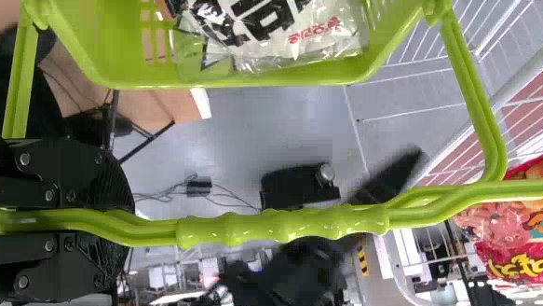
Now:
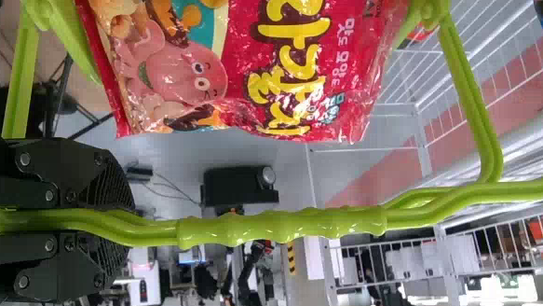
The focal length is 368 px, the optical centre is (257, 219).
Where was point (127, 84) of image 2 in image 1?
moved
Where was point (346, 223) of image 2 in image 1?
moved
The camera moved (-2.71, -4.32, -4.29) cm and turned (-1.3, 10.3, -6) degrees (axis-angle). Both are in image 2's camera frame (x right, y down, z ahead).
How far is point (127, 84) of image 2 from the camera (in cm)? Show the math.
In image 1: it moved, so can't triangulate
Depth ≈ 23.5 cm
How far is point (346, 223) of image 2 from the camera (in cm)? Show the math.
In image 1: it moved, so can't triangulate
Depth ≈ 17.0 cm
